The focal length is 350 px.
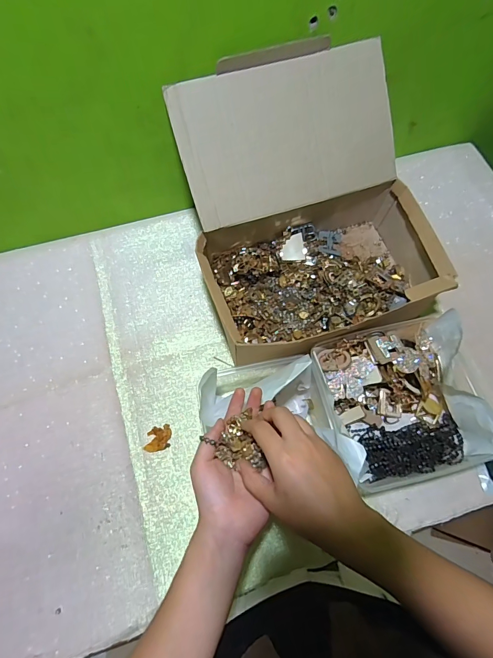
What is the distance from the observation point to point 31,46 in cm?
38.9

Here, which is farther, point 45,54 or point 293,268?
point 293,268

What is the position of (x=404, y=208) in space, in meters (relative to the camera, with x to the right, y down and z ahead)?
(0.243, -0.187, 0.547)

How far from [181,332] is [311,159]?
325 mm

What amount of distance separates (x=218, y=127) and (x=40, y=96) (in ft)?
0.72

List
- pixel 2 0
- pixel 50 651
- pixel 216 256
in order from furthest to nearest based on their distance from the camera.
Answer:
pixel 216 256 → pixel 50 651 → pixel 2 0

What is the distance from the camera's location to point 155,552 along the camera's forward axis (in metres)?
0.45

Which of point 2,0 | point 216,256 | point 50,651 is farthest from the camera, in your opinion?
point 216,256

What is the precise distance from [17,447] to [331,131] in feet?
2.08

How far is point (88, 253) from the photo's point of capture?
61.9cm

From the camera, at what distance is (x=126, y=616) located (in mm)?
416

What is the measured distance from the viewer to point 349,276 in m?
0.57

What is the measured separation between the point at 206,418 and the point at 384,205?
0.46 m

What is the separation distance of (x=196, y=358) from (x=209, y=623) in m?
0.33

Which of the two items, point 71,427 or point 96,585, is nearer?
point 96,585

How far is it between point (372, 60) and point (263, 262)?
0.31 meters

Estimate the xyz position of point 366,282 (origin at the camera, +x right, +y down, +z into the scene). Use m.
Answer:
(0.192, -0.074, 0.568)

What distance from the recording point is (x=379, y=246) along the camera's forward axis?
620 mm

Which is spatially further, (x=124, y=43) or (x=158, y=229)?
(x=158, y=229)

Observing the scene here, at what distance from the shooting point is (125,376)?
53.6 cm

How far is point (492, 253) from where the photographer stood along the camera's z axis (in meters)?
0.61

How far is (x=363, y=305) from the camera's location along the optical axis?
546 mm

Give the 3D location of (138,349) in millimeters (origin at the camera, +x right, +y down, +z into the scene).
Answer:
(-168, 32, 552)
